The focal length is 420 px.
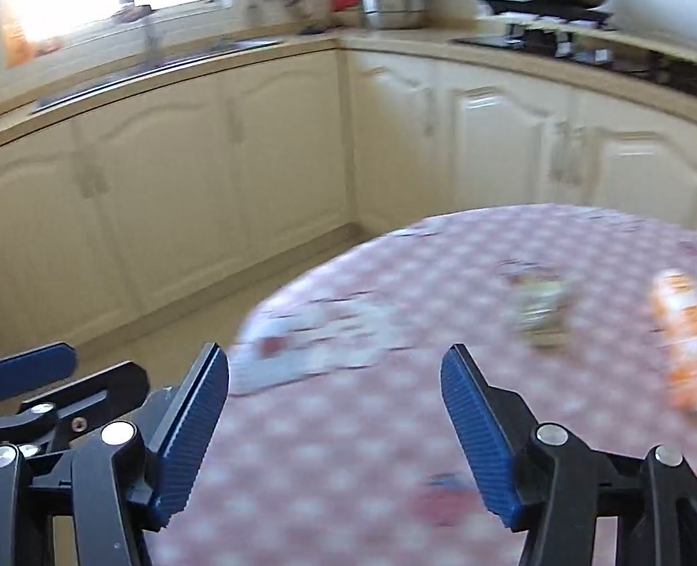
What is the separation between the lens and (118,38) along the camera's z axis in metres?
1.23

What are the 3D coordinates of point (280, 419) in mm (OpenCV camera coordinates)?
(-40, 82, 242)

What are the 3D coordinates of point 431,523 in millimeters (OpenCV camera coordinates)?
(42, 120, 184)

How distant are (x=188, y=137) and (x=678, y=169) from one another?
1204mm

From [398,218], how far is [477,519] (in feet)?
4.25

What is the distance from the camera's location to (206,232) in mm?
1278

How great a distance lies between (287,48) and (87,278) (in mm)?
924

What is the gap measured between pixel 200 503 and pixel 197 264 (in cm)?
120.4

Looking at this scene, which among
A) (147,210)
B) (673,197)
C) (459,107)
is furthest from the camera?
(147,210)

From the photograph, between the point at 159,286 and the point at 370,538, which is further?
the point at 159,286

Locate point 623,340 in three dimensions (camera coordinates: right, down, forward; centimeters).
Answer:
(19.9, 4.6, 26.1)

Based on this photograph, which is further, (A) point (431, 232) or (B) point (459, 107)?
(B) point (459, 107)

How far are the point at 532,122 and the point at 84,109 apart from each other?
1095mm

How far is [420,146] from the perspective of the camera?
3.897 ft

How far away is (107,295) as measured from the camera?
115.8 cm

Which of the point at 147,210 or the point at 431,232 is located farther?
the point at 147,210

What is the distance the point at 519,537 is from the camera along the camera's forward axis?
17.0 centimetres

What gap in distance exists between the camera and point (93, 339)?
1.19m

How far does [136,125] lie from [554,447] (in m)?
1.17

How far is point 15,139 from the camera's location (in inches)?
30.59

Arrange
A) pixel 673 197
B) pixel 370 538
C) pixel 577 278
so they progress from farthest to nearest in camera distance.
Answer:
pixel 673 197 → pixel 577 278 → pixel 370 538

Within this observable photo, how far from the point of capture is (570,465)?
2.63 inches

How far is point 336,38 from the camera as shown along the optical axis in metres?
1.21
